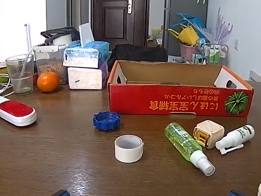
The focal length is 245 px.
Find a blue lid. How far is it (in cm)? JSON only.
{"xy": [106, 120], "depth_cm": 49.0}
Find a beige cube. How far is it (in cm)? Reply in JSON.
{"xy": [209, 134], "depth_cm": 41.5}
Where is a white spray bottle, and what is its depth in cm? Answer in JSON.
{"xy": [234, 138], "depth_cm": 42.1}
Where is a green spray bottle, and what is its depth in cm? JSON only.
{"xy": [188, 147], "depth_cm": 38.3}
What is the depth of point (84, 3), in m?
3.931
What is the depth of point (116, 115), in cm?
48.7
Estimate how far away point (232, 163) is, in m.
0.391
